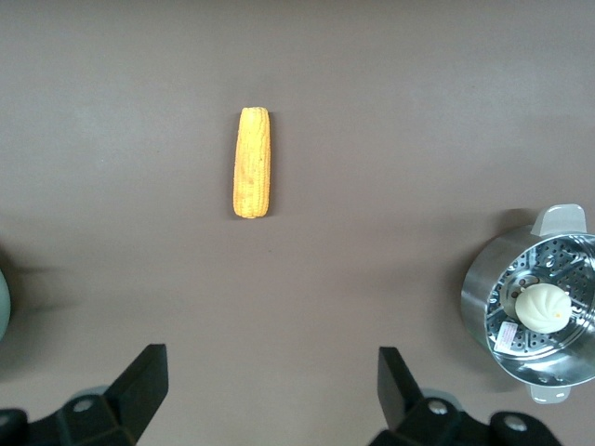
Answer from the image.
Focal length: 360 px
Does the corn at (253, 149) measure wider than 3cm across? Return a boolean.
True
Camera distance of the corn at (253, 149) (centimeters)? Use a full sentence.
The depth of the corn at (253, 149) is 49.5cm.
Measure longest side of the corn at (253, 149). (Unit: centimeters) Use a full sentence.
The overall length of the corn at (253, 149) works out to 15.3cm.
